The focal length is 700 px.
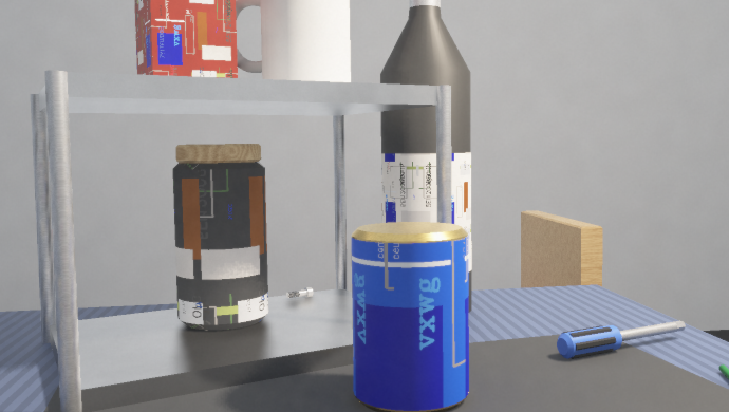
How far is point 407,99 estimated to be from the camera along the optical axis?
0.533 metres

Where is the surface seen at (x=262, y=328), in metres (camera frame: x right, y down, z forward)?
(-0.083, 0.099, 0.580)

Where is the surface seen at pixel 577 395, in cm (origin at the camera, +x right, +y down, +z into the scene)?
(13.7, 12.2, 44.9)

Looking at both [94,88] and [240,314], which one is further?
[240,314]

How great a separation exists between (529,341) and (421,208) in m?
0.157

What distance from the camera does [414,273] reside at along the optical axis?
0.411 metres

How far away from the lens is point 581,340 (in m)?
0.521

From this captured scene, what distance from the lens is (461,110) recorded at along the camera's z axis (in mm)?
655

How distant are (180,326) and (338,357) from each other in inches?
5.91

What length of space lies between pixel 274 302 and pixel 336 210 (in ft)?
0.377

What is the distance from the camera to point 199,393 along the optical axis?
1.550 ft

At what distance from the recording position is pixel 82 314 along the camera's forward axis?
0.711 meters

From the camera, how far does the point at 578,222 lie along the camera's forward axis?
5.424ft

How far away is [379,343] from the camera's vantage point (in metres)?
0.421

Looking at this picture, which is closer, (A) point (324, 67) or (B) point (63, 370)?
(B) point (63, 370)

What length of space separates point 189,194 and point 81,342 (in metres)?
0.138

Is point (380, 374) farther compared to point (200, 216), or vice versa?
point (200, 216)
